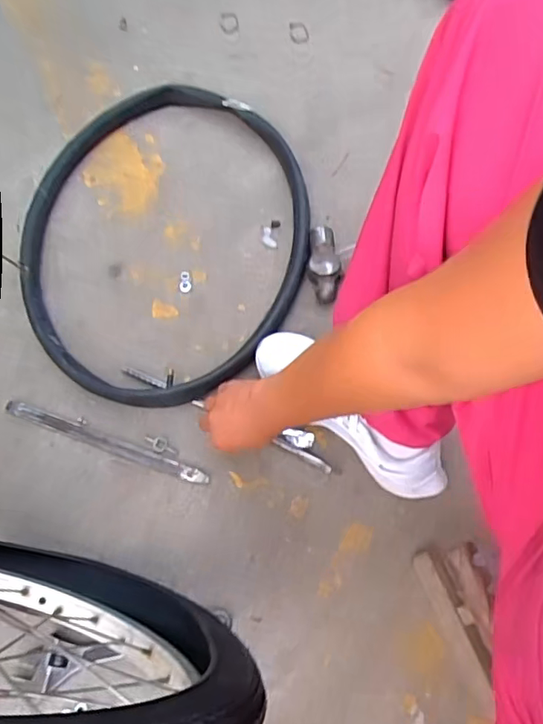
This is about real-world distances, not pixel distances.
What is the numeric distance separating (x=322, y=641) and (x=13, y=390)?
0.495 metres

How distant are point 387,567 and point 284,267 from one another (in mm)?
409

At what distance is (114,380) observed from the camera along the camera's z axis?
71.2 cm

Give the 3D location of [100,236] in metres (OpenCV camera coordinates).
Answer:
(-0.247, -0.182, 0.782)

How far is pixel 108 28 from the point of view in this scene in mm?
917

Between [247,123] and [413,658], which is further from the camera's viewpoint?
[247,123]

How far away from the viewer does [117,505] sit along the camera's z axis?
66.5 cm

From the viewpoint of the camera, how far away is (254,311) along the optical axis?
0.741 meters

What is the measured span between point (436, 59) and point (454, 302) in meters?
0.158

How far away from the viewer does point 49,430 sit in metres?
0.698

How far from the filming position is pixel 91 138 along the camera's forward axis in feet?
2.668

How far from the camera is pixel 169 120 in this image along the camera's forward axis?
809 mm

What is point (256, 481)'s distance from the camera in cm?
66.7

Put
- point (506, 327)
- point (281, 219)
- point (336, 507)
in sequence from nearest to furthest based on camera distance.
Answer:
point (506, 327), point (336, 507), point (281, 219)

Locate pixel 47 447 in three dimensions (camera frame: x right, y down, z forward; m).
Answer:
(-0.288, 0.110, 0.692)

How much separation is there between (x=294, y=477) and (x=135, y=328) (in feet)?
0.946

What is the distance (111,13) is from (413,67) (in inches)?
20.29

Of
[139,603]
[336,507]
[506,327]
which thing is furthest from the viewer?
[336,507]

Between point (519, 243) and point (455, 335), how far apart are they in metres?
0.062

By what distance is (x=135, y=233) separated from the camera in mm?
787

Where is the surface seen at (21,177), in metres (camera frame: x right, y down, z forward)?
(-0.377, -0.279, 0.815)

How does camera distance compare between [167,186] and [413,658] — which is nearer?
[413,658]

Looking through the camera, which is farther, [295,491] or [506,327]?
[295,491]
